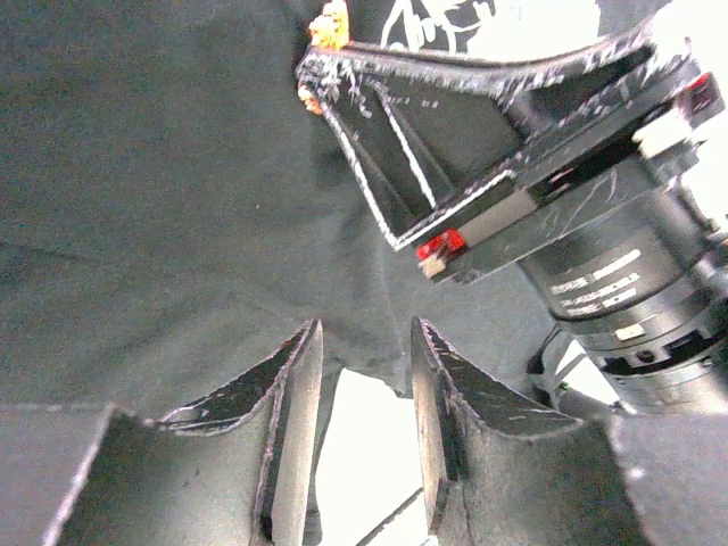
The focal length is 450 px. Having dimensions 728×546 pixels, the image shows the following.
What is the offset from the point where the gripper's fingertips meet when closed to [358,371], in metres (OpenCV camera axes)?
(-0.005, 0.038, 0.114)

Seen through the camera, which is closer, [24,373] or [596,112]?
[596,112]

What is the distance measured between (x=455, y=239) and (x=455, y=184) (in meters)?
0.019

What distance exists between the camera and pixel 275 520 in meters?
0.073

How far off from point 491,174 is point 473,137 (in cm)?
1.9

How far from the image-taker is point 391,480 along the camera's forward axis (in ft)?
1.067

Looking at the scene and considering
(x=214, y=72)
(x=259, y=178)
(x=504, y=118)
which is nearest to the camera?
(x=504, y=118)

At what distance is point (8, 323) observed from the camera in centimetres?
13.3

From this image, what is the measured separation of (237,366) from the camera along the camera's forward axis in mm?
199

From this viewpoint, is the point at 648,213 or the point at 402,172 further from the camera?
the point at 402,172

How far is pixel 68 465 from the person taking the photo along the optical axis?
0.106 feet

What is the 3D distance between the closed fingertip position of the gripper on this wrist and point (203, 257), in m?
0.073

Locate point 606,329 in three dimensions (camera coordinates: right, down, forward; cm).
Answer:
(7.7, 1.8, 14.5)

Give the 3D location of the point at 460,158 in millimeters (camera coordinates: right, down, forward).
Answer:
(31, -40, 152)

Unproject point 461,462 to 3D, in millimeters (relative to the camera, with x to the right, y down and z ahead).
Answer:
(13, 26, 63)

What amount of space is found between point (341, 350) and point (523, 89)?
163 millimetres

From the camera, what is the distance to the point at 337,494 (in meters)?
0.280

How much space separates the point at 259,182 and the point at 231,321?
60 mm

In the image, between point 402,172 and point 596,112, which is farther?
point 402,172

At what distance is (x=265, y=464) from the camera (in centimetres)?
6.6

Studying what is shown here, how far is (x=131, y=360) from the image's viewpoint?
0.164 meters

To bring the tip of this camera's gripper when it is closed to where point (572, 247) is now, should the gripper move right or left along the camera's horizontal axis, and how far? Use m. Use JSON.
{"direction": "right", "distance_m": 0.064}

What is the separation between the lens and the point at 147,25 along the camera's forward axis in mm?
140

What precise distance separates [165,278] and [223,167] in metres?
0.047

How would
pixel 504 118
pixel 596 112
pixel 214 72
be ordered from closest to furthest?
1. pixel 596 112
2. pixel 504 118
3. pixel 214 72

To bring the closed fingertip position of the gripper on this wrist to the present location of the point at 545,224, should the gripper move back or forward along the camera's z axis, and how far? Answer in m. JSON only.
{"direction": "back", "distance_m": 0.021}

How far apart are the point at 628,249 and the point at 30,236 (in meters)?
0.179
